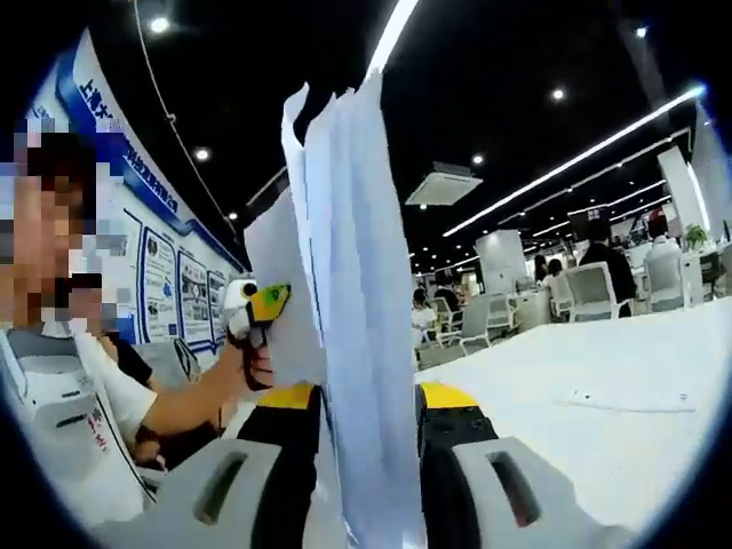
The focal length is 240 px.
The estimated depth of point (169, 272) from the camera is 191 cm.
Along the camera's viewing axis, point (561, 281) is 253 cm out.
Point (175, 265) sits 206 cm from the camera.
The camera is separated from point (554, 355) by 48 cm.
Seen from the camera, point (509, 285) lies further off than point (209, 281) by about 171 cm.
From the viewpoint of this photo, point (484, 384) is 46 cm away.
